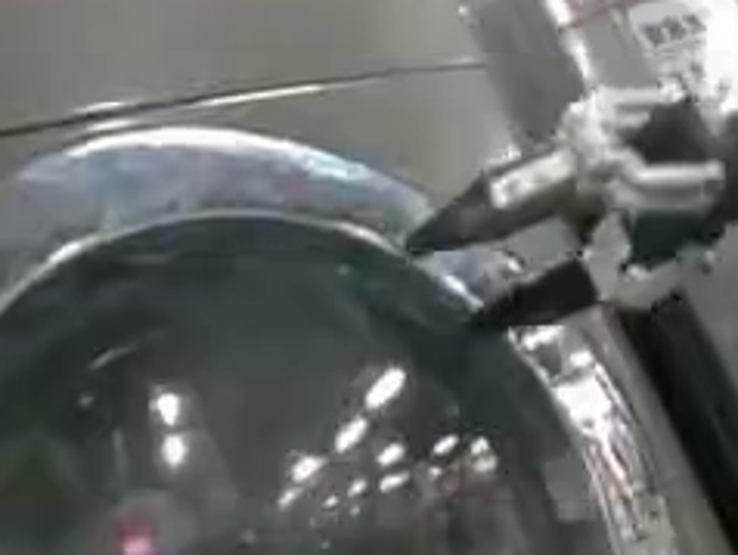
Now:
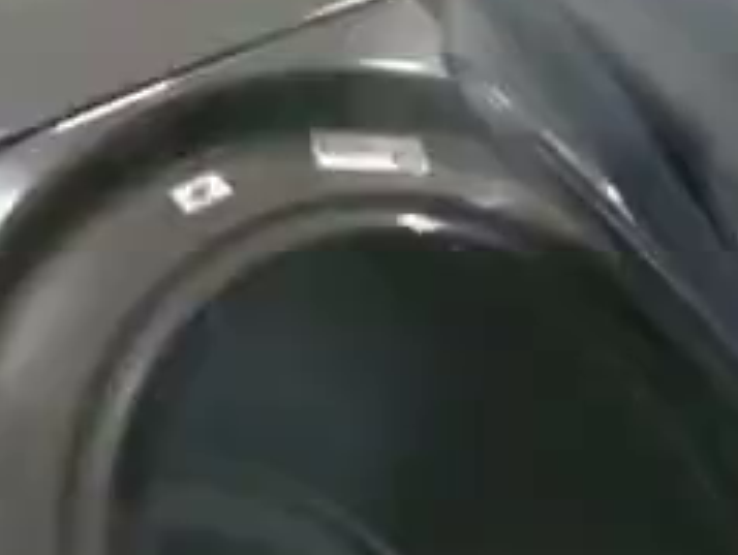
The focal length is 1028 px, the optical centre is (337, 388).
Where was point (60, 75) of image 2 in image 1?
[30, 93]
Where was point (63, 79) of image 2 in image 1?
[31, 96]
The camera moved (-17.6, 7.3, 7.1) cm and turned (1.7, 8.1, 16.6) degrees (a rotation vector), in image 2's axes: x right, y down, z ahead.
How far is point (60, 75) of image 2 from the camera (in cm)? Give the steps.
Same point in image 1: (30, 93)
Lens distortion: small
Corrected for the turn = (30, 93) rotated by (-1.7, -8.1, -16.6) degrees = (-205, 235)
Disparity in x = -205 - 60 = -265 px
Pixels from centre = -205 - 337 = -542 px
Depth = (focal length * move right - pixels from centre * move ahead) / disparity = (1028 * (-17.6) - (-542) * 7.1) / (-265) = (-18092.8 - (-3848.2)) / (-265) = -14244.6 / (-265) = 53.8 cm
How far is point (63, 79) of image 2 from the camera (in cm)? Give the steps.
Same point in image 1: (31, 96)
Lens distortion: small
Corrected for the turn = (31, 96) rotated by (-1.7, -8.1, -16.6) degrees = (-203, 238)
Disparity in x = -203 - 63 = -266 px
Pixels from centre = -203 - 337 = -540 px
Depth = (focal length * move right - pixels from centre * move ahead) / disparity = (1028 * (-17.6) - (-540) * 7.1) / (-266) = (-18092.8 - (-3834)) / (-266) = -14258.8 / (-266) = 53.6 cm
